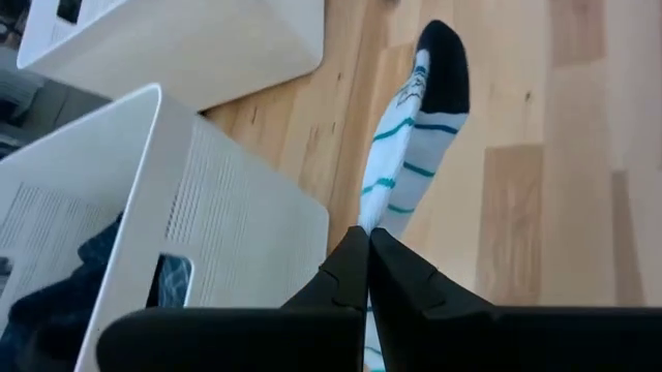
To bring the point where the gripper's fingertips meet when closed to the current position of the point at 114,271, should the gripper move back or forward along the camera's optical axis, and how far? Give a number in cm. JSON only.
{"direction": "forward", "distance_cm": 6.8}

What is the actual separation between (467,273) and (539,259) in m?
0.057

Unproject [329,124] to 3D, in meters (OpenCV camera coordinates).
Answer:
(-0.006, -0.084, 0.435)

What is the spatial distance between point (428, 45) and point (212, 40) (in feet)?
1.204

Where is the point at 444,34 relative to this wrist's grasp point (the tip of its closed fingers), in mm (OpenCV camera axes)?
(33, -79, 20)

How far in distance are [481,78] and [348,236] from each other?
307 millimetres

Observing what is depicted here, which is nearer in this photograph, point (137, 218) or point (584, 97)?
point (137, 218)

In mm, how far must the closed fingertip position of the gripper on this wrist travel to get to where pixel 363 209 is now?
14

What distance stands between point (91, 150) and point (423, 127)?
1.026ft

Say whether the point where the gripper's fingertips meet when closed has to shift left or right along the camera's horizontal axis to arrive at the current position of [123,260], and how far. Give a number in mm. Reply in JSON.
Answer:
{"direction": "left", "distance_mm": 126}

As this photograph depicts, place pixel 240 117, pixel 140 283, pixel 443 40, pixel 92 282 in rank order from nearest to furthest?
1. pixel 443 40
2. pixel 140 283
3. pixel 92 282
4. pixel 240 117

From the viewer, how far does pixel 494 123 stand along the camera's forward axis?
31.6cm

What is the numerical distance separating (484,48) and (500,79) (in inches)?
1.74

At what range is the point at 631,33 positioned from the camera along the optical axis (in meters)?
0.276

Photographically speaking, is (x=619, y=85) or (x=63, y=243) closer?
(x=619, y=85)

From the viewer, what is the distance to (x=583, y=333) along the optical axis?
0.035m

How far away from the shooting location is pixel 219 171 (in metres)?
0.252

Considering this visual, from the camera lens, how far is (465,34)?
14.33 inches

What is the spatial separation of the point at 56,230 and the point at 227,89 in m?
0.288

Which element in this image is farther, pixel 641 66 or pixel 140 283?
pixel 641 66

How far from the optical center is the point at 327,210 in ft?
1.297

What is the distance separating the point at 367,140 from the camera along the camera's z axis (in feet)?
1.295

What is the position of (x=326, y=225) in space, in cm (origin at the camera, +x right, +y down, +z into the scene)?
(-0.9, 4.1, 38.1)

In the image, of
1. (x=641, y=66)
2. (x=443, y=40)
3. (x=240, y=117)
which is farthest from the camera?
(x=240, y=117)

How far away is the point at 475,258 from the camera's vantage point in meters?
0.291

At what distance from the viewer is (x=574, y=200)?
0.262 m

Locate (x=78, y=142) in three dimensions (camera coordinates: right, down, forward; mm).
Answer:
(-227, -42, 294)
